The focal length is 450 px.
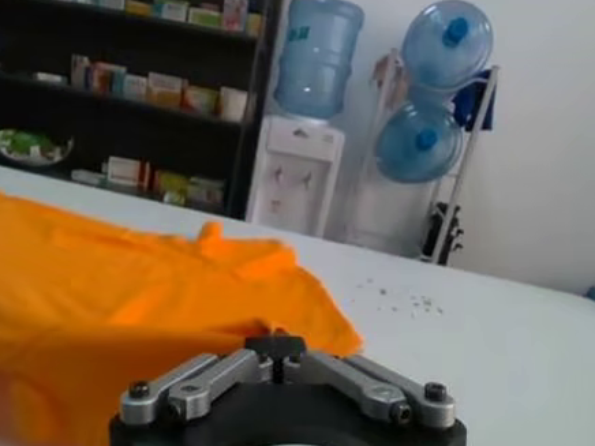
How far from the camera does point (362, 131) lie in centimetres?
191.5

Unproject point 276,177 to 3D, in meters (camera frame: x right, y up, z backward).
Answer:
(-0.081, 0.161, -1.637)

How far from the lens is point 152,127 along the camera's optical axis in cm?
195.5

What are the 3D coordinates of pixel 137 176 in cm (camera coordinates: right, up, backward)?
(-70.5, 20.3, -192.4)

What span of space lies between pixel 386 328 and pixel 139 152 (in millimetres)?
1754

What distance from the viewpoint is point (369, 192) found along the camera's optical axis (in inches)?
78.89

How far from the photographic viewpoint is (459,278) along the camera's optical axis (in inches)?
27.15

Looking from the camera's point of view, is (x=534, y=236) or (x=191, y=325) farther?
(x=534, y=236)

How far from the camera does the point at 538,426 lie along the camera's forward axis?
390 millimetres

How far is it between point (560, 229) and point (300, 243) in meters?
1.71

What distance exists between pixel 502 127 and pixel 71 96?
183.0 cm

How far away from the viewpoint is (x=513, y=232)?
79.33 inches

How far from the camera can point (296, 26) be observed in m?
1.55

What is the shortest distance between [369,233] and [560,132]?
0.83 m

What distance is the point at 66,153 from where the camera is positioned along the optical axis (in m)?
1.96

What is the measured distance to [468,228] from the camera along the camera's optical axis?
6.629ft

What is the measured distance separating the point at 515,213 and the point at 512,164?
209mm

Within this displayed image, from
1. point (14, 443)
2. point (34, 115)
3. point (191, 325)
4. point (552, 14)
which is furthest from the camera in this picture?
point (34, 115)

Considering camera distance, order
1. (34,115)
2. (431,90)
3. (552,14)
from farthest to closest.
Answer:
(34,115)
(552,14)
(431,90)

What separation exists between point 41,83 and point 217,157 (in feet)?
2.50

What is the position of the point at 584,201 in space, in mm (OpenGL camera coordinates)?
(1159, 86, -1962)

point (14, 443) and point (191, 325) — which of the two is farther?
point (191, 325)

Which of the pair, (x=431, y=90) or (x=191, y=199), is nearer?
(x=431, y=90)
